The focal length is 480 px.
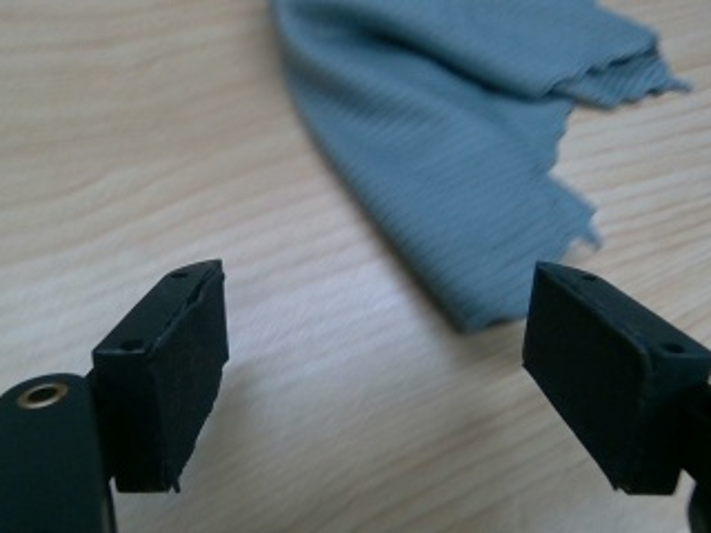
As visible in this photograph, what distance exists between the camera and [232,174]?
0.471 feet

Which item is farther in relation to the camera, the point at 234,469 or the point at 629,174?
the point at 629,174

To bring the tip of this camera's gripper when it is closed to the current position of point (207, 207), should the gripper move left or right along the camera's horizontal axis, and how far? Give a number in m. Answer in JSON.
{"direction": "left", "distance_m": 0.046}

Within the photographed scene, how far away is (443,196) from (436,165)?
0.44 inches

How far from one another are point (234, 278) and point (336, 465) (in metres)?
0.053

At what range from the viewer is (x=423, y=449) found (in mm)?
108

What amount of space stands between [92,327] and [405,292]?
0.079 m

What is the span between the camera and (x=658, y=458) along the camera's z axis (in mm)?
68

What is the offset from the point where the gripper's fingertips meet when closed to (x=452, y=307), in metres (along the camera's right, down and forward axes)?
(0.020, 0.003, 0.008)

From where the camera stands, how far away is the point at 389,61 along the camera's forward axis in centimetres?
16.1

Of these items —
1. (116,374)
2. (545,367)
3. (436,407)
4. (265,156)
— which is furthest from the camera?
(265,156)

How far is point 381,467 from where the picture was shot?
0.105 meters

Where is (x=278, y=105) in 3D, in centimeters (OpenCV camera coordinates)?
(-2.6, -5.4, 16.2)

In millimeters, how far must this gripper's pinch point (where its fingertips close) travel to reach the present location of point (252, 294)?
32

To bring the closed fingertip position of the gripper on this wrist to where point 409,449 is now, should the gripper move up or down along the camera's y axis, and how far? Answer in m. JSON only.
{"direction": "down", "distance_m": 0.033}

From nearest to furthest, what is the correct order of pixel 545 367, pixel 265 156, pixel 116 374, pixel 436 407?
pixel 116 374 < pixel 545 367 < pixel 436 407 < pixel 265 156

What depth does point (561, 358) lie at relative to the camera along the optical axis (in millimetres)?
85

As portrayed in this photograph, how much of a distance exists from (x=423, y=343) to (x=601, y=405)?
0.051m

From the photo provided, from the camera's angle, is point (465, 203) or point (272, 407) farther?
point (465, 203)

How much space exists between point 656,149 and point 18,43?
227 mm

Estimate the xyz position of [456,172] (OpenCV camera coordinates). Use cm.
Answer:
(2.8, -2.7, 13.8)

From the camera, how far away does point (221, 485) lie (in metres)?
0.099

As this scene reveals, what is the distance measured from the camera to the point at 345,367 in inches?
4.56

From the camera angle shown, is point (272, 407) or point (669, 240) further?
point (669, 240)

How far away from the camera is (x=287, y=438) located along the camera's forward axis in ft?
0.347

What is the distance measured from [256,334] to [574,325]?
7.1cm

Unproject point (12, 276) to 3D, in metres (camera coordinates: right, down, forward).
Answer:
(-0.087, 0.003, 0.118)
